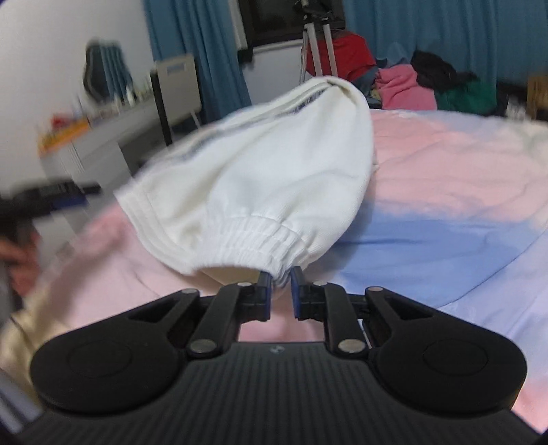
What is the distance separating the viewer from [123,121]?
118.6 centimetres

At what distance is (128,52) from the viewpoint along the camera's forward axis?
153.6 centimetres

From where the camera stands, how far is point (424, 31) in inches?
42.45

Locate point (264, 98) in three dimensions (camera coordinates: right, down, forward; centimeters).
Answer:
(-11.3, -94.6, 185.9)

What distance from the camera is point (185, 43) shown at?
1.63m

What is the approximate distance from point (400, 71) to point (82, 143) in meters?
1.74

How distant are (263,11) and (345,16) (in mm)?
697

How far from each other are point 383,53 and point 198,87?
1202mm

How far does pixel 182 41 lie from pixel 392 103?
1743 millimetres

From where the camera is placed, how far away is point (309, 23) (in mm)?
880

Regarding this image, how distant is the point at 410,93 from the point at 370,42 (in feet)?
1.64

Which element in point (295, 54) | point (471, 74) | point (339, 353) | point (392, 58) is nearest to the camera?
point (339, 353)

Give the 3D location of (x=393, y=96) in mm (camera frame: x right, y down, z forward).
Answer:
(593, -632, 1121)

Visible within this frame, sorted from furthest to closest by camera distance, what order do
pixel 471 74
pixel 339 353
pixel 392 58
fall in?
pixel 392 58, pixel 471 74, pixel 339 353

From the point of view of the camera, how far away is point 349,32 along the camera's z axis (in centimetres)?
103.4

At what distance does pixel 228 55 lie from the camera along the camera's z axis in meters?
1.61

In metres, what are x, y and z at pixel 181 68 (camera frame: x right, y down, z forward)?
(-0.577, -0.884, 1.244)

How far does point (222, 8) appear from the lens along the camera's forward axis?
1.36m

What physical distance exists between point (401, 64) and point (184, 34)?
165.2 cm

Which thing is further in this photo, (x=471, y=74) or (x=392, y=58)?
(x=392, y=58)

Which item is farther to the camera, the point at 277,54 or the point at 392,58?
the point at 277,54

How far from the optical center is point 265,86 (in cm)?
179.4

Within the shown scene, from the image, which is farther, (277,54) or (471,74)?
(277,54)
